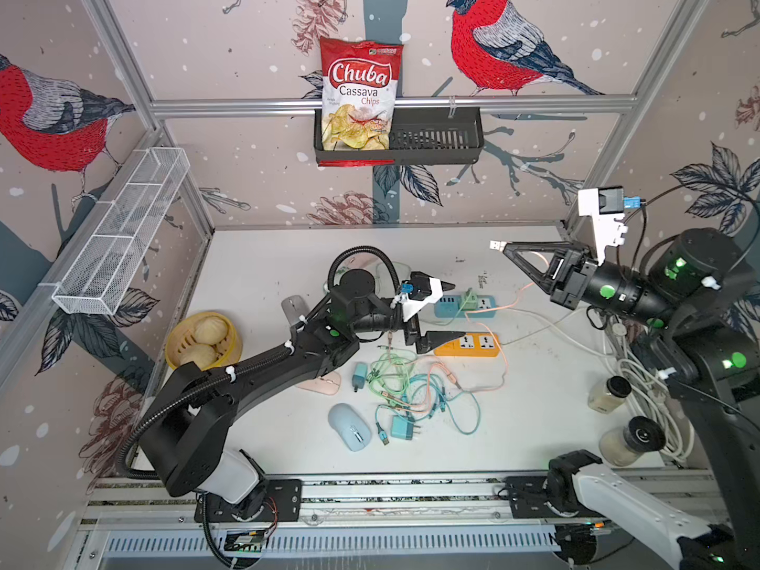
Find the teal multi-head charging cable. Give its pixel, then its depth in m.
(408, 405), 0.854 m
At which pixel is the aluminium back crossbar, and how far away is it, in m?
(396, 102), 0.891 m
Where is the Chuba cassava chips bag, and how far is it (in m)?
(360, 80), 0.844 m
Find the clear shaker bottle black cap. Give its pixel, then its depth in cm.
(607, 397), 81.2 cm
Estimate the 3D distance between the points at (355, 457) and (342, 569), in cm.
18.3
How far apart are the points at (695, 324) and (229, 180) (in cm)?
111.3
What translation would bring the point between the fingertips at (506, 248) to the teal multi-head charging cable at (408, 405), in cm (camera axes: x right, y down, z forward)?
-9.8, 34.3, 34.2
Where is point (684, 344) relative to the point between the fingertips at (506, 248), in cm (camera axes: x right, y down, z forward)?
14.2, 10.2, -11.8
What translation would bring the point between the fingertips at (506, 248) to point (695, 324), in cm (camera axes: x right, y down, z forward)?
16.6, 8.4, -10.3
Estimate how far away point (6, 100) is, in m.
0.610
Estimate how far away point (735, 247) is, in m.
0.378
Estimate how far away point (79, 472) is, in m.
0.734
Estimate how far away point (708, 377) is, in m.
0.375
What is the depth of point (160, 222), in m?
0.819
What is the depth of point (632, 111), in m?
0.950
